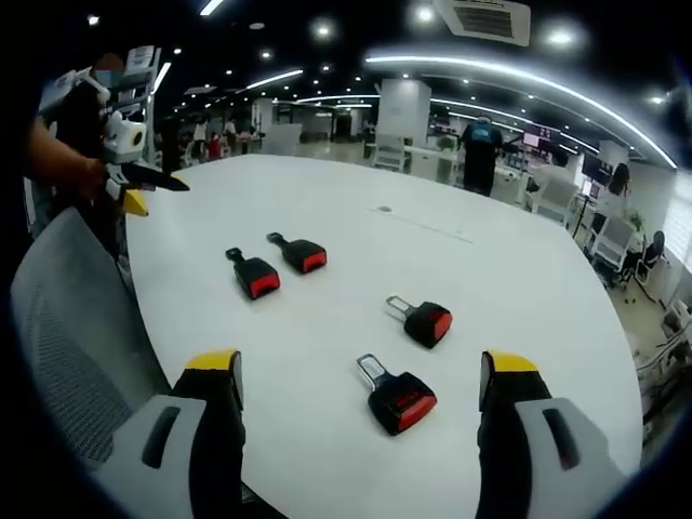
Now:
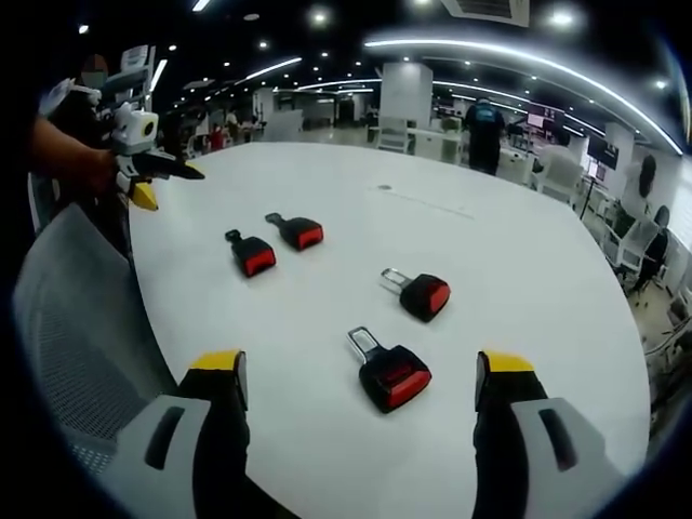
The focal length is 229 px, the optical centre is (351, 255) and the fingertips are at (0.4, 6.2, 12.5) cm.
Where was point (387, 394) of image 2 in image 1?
[397, 418]
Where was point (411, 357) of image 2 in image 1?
[418, 383]
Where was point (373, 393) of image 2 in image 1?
[383, 418]
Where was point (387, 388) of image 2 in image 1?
[397, 414]
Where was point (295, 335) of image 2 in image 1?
[303, 361]
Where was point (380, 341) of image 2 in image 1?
[387, 368]
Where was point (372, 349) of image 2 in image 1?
[380, 376]
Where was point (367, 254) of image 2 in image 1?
[370, 280]
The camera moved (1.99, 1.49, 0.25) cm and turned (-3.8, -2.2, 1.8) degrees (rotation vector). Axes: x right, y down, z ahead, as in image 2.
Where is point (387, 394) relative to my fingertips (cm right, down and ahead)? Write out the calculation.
Match in image 1: (397, 418)
Lens distortion: too large to triangulate
Depth: about 15.7 cm
Right of the camera: about 2.9 cm
Down from the camera: about 11.1 cm
Offset = (right, down, depth) - fingertips = (2.9, 11.1, 15.7) - (0.4, 6.2, 12.5) = (2.5, 4.9, 3.2) cm
Between the fingers? no
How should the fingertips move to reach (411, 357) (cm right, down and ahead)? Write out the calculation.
Match in image 1: (418, 383)
Lens distortion: too large to triangulate
Depth: about 18.3 cm
Right of the camera: about 5.3 cm
Down from the camera: about 9.0 cm
Offset = (right, down, depth) - fingertips = (5.3, 9.0, 18.3) - (0.4, 6.2, 12.5) = (4.9, 2.8, 5.8) cm
Between the fingers? no
